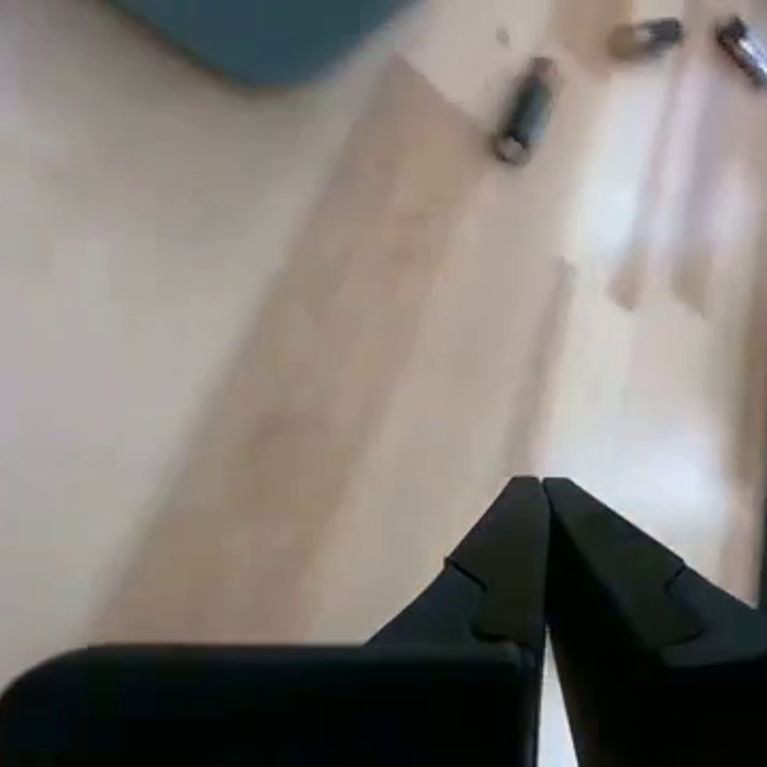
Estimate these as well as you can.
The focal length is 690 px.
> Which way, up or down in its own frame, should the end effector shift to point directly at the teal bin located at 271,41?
Go up.
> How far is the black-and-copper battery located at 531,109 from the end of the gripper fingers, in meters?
The gap is 0.186m.
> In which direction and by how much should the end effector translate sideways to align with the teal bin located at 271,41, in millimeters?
65mm to the left, approximately.
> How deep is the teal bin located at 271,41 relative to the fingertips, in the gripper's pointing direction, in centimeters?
Looks like 11.5cm.
